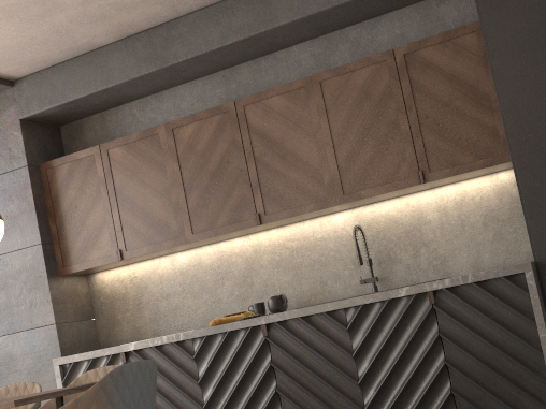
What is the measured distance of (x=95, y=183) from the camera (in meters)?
6.89

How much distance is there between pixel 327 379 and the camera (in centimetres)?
584

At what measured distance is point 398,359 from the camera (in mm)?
5636

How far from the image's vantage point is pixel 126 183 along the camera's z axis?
267 inches

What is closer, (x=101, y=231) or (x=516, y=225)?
(x=516, y=225)

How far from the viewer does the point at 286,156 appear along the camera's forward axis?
6261 mm

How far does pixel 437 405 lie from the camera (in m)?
5.55

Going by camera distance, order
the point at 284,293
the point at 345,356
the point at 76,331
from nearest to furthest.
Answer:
the point at 345,356, the point at 284,293, the point at 76,331

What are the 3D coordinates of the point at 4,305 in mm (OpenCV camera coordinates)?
(-2020, 760, 7028)

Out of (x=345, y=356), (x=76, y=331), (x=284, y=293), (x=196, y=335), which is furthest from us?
(x=76, y=331)

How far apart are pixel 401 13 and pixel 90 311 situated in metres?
3.19

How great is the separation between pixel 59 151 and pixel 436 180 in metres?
3.09

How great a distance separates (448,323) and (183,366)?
1.81 meters

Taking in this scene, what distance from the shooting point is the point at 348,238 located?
6.42 metres

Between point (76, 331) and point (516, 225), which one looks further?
point (76, 331)

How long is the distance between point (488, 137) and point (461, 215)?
61cm

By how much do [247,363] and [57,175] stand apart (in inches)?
84.2

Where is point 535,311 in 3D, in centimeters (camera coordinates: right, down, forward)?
(145, 60, 532)

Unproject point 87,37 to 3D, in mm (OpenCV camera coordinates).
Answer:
(-1268, -1144, 6482)

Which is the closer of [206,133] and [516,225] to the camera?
[516,225]

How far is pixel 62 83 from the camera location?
6871 mm

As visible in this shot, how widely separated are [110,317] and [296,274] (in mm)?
1591

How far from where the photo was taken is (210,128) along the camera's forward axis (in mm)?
6508
